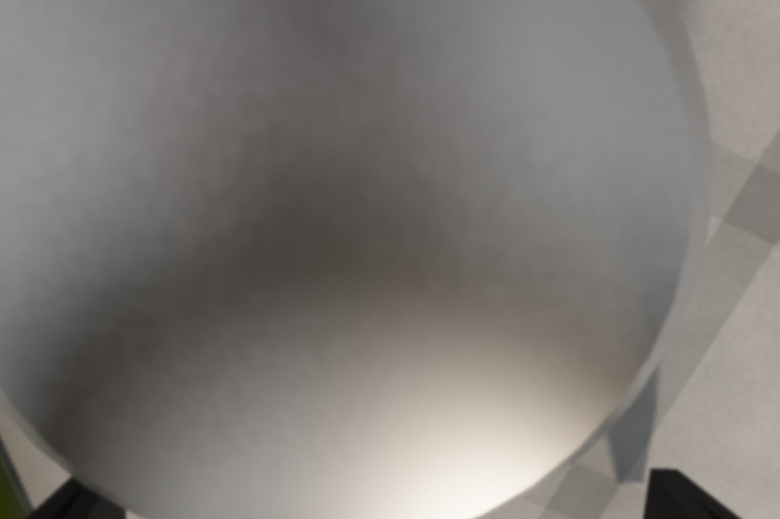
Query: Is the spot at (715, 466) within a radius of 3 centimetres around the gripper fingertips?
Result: no
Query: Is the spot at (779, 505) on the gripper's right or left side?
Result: right
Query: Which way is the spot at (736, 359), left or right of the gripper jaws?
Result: right
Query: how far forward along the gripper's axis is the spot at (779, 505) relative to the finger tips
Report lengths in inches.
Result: 0.3 inches
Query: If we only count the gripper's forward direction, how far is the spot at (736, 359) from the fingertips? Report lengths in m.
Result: 0.006 metres
